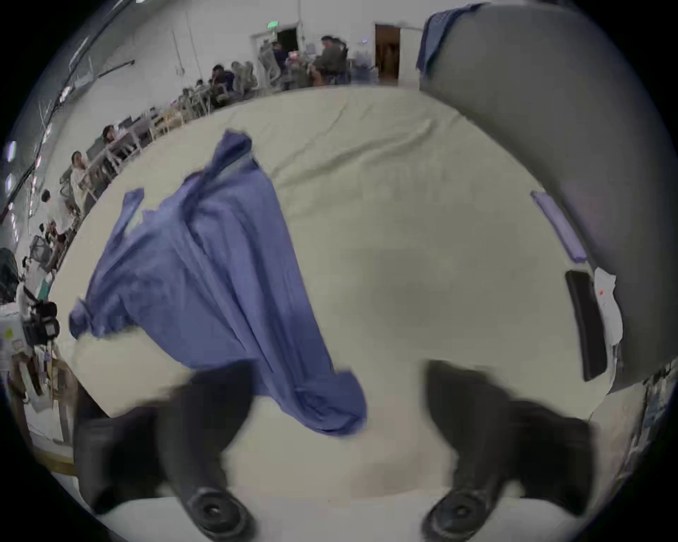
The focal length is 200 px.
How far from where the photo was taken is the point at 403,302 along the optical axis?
18.1cm

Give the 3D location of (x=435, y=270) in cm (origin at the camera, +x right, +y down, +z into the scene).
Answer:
(10.1, -0.1, 19.4)

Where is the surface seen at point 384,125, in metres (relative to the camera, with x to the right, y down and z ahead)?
(0.111, -0.356, 0.399)

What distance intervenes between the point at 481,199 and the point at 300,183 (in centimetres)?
28.1

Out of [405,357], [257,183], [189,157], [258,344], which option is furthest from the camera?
[189,157]

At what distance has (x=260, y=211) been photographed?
24.1cm

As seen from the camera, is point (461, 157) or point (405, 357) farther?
point (461, 157)

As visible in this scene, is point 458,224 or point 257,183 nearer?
point 458,224

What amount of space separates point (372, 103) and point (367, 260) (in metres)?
0.663

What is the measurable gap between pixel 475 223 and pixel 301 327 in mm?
250

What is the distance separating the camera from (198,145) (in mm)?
476

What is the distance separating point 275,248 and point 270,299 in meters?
0.060

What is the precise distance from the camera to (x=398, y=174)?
28.0 cm

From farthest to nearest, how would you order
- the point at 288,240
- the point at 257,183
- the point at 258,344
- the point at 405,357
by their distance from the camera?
the point at 257,183, the point at 288,240, the point at 258,344, the point at 405,357

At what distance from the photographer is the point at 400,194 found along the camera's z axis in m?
0.255

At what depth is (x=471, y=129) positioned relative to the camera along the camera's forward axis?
1.389 ft

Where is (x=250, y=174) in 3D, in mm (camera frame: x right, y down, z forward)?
(-155, -170, 304)

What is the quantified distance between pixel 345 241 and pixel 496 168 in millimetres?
389

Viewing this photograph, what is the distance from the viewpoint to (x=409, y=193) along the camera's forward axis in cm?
25.6

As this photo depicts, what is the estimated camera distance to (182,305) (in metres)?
0.184

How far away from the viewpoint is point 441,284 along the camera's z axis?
186mm

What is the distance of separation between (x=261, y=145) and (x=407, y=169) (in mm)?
324

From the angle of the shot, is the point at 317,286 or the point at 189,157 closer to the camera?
the point at 317,286
